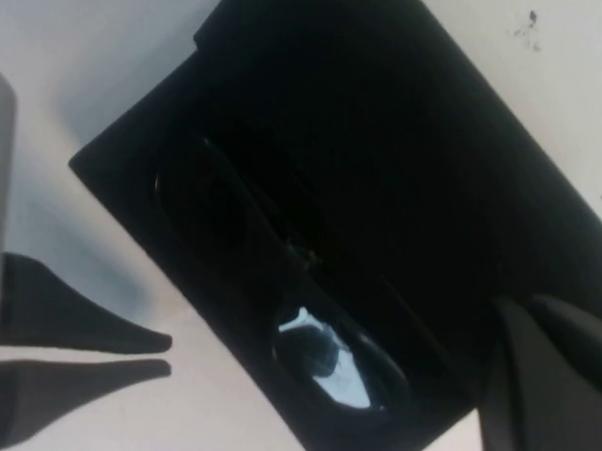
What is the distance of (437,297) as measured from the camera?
0.244 metres

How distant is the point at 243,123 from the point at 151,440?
0.149m

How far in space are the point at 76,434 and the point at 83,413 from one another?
10 millimetres

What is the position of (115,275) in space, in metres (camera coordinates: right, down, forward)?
(-0.084, 0.023, 0.264)

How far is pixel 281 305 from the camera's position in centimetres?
24.9

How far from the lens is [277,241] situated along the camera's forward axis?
24.7 cm

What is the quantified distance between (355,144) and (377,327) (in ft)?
0.257

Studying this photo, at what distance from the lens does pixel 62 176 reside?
26.6cm

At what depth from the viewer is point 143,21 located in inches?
10.34

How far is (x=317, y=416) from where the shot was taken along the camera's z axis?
250mm

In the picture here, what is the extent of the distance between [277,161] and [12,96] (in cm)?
12.6

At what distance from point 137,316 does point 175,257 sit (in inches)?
1.47

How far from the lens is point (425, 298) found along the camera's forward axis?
244 mm

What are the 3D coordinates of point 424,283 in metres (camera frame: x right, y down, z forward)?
(0.052, 0.025, 0.244)

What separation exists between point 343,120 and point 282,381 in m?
0.115

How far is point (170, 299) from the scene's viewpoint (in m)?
0.263

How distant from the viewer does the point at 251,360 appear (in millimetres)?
250

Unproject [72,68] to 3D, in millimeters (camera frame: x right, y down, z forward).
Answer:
(-103, -71, 265)
